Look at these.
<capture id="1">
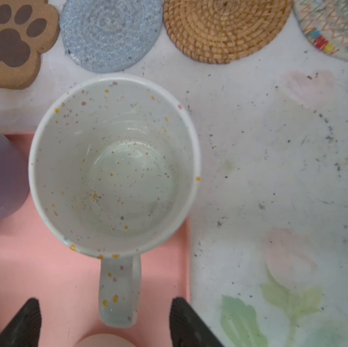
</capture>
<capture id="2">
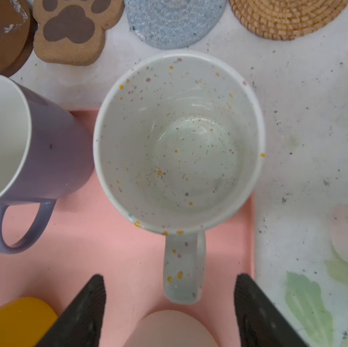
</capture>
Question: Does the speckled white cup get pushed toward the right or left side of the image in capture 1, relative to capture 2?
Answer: left

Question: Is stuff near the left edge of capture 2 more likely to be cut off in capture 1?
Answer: yes

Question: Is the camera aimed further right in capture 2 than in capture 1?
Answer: no

